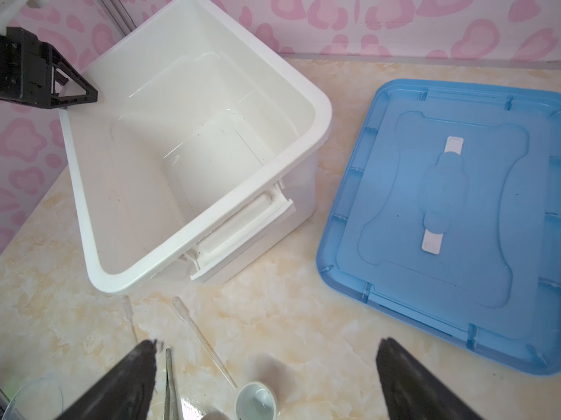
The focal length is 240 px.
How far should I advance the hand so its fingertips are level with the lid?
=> 17.8 centimetres
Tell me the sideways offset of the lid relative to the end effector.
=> right 22.4 centimetres
